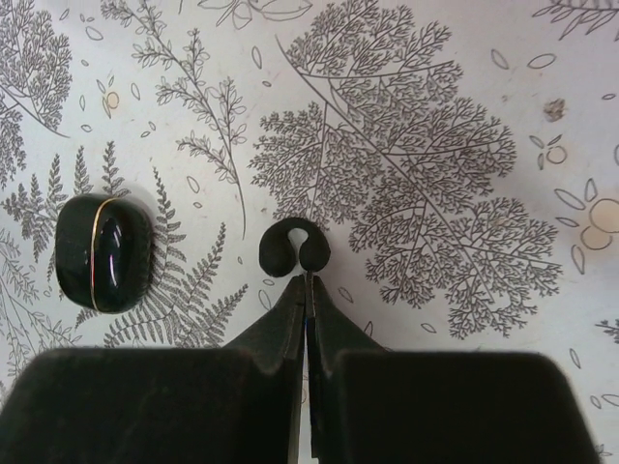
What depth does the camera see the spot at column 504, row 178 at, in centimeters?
12.5 centimeters
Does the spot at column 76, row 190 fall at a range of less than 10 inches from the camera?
yep
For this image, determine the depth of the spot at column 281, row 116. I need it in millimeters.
149 millimeters
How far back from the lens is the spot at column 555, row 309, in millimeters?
125 millimeters
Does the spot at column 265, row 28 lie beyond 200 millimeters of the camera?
nope
